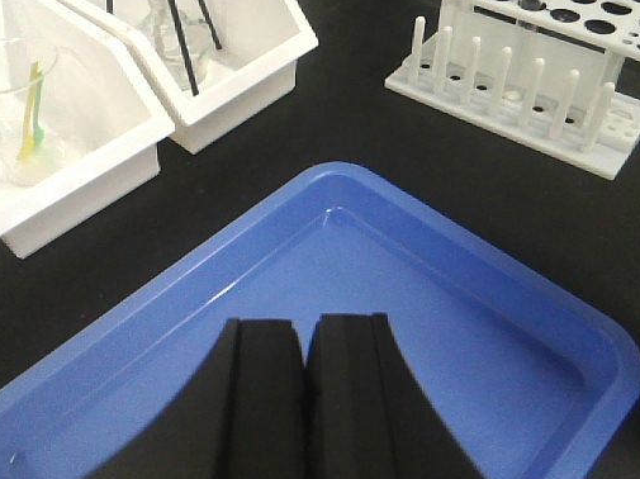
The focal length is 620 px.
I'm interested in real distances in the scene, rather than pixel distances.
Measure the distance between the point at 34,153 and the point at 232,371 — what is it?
1.645 feet

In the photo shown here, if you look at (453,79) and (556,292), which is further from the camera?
(453,79)

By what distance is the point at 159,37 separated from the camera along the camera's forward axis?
55.7 centimetres

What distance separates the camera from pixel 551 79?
0.524 metres

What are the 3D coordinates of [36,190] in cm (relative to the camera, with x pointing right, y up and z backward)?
(-19.8, 3.4, -43.3)

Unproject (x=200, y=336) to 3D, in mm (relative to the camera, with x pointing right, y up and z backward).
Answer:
(-80, -66, -426)

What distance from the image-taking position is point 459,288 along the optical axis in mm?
446

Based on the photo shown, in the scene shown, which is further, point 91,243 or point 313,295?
point 91,243

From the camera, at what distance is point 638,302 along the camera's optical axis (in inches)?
17.28

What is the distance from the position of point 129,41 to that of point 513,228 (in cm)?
32.7

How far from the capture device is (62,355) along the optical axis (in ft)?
1.265

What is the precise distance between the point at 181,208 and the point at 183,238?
0.113 feet

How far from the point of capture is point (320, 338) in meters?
0.103

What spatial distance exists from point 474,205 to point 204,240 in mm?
215

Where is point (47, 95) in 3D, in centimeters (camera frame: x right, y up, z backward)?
(-21.9, 11.6, -49.6)

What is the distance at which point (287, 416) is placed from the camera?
0.088 meters

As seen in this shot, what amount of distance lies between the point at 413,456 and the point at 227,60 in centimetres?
60.9

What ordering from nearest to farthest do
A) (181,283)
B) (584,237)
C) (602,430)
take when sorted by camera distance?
1. (602,430)
2. (181,283)
3. (584,237)

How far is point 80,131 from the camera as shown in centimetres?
54.4

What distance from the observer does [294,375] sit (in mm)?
98

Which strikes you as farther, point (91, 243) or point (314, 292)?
point (91, 243)

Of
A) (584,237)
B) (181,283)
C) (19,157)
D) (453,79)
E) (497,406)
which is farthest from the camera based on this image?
(453,79)

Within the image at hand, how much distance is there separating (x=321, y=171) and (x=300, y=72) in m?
0.183
